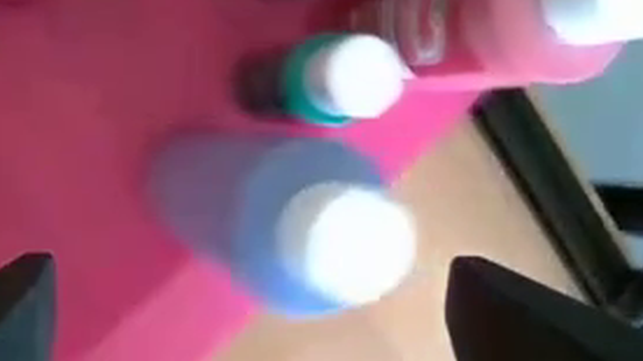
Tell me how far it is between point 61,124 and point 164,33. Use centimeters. Approx. 6.0 cm.
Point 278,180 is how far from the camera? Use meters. Approx. 0.206 m.
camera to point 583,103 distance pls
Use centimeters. Approx. 146.9 cm.
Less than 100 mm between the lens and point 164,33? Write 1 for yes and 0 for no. 0
